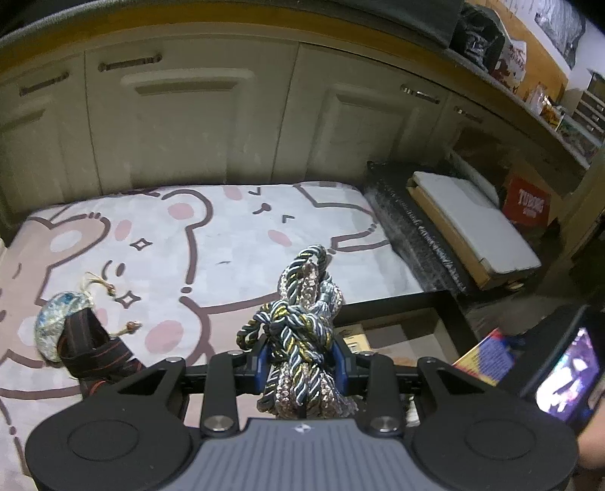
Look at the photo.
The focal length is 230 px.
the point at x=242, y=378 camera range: 0.08m
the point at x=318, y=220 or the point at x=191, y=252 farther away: the point at x=318, y=220
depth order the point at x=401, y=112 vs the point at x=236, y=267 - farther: the point at x=401, y=112
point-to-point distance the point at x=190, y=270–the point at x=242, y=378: 0.26m
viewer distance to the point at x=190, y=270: 0.31m
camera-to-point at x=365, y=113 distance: 0.45m
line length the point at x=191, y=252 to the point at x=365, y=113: 0.46m
